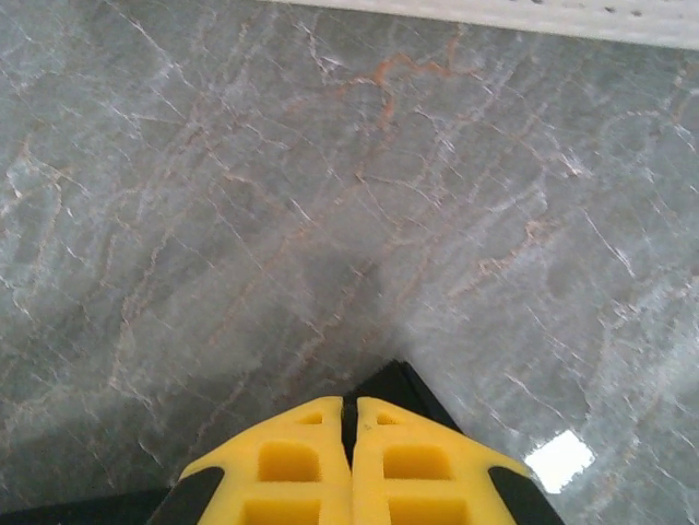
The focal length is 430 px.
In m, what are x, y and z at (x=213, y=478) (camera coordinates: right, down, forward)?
(-0.020, 0.031, 0.060)

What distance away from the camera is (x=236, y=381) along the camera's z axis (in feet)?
0.520

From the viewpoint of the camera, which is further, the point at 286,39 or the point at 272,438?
the point at 286,39

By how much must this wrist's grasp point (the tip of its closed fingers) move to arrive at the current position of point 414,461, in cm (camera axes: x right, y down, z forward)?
(1.0, -0.1, -2.2)

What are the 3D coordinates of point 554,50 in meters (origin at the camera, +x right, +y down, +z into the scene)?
(0.078, -0.081, 0.165)

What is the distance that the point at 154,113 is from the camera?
161mm

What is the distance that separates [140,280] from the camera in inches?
6.25

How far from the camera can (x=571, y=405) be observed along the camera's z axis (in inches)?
6.35

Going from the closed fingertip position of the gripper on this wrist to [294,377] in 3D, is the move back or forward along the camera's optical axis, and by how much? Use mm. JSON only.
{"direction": "forward", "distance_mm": 66}

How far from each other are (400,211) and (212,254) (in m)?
0.072

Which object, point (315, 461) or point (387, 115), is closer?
point (315, 461)

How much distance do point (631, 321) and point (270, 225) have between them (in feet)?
0.469

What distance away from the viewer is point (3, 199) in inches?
6.23

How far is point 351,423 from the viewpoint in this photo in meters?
0.078

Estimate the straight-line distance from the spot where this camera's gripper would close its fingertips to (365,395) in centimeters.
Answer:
6.3

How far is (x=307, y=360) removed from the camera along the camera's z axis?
0.159 meters

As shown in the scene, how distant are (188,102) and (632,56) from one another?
0.173 m

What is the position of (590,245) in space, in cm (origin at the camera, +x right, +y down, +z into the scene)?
(9.1, -0.5, 16.3)

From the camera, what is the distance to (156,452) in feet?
0.515

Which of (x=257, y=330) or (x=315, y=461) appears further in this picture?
(x=257, y=330)

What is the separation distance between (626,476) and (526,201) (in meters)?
0.111

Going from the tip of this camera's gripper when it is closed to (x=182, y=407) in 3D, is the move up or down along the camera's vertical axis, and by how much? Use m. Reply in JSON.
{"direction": "down", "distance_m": 0.020}

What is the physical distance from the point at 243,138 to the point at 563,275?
0.435ft

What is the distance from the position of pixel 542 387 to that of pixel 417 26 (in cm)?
14.6

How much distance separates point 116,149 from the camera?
160 mm
